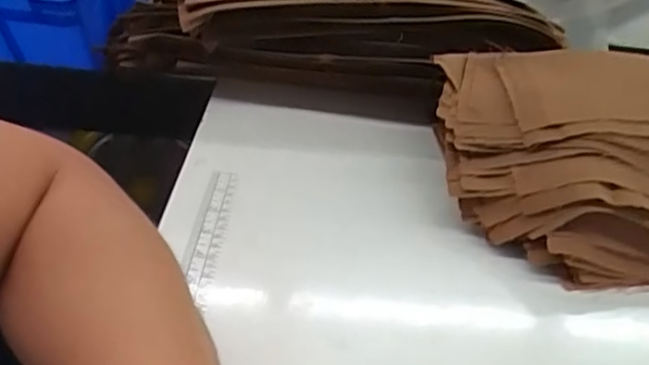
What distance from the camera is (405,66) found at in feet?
1.720

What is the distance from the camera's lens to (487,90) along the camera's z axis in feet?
1.545

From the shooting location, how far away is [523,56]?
49.8 centimetres

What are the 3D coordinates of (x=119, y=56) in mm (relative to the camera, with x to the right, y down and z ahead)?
(-191, -117, 569)

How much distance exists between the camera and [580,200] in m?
0.392

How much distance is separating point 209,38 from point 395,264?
25.3 cm

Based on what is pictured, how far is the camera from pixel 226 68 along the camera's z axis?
56.7cm

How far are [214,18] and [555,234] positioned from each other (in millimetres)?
324

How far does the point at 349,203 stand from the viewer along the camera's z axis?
0.499 meters

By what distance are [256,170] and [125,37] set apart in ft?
0.601

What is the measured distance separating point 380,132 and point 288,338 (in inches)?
9.03

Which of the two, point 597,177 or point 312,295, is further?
point 312,295

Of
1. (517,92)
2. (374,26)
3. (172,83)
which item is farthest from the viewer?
(172,83)

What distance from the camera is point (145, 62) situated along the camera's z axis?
0.562 m

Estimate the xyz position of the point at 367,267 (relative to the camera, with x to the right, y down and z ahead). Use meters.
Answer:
(0.037, 0.076, 0.532)

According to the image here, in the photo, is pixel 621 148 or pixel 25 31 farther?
pixel 25 31

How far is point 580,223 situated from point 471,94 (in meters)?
0.128

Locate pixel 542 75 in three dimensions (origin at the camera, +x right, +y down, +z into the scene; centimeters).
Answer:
(16.4, -8.0, 47.1)

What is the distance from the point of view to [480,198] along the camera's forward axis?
1.399ft

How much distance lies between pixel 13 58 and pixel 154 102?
0.458 feet

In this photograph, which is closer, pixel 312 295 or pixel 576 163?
pixel 576 163

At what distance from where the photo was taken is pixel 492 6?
55.5 cm

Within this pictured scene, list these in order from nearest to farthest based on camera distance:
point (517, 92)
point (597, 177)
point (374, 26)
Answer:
point (597, 177) < point (517, 92) < point (374, 26)
